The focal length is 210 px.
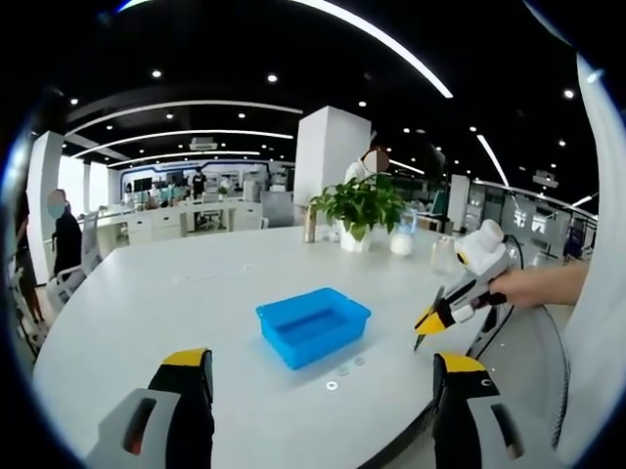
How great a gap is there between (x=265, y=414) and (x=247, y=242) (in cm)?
81.4

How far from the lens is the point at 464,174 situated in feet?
15.230

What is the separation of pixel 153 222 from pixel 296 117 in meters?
3.391

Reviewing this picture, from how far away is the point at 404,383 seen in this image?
9.90 inches

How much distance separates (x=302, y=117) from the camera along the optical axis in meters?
3.323

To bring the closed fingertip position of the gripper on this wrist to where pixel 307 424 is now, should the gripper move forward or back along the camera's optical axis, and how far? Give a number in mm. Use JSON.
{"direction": "forward", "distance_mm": 71}

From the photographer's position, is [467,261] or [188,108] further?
[188,108]

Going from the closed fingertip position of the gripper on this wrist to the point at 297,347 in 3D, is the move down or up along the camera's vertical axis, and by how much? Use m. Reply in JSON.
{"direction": "down", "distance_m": 0.068}

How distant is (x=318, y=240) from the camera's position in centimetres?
102.9

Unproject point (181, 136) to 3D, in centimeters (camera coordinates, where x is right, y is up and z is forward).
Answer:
(-358.3, 294.3, 356.1)

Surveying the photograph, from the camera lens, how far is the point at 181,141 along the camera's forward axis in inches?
150.09

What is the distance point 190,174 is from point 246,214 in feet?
11.687

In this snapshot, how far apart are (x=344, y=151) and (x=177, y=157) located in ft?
15.272

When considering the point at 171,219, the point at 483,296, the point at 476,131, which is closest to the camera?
the point at 483,296

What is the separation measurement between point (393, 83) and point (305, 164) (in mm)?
2037

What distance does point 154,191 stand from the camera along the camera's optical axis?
12.057ft

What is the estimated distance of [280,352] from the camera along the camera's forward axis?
290mm

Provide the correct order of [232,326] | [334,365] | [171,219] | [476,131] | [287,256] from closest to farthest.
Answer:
1. [334,365]
2. [232,326]
3. [287,256]
4. [171,219]
5. [476,131]

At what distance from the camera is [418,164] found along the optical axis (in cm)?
466.8

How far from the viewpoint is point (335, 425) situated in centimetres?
18.7

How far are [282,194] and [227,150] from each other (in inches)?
134.07

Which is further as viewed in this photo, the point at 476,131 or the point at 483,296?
the point at 476,131

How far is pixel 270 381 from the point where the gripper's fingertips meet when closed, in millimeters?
199

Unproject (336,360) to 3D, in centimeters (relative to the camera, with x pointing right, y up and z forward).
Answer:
(1.9, -17.2, 30.4)

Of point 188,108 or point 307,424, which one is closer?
point 307,424

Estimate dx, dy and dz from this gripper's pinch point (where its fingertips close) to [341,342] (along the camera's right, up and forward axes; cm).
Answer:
(2.4, -9.0, 21.0)

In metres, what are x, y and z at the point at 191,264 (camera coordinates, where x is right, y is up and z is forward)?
(-0.472, -0.035, 0.615)
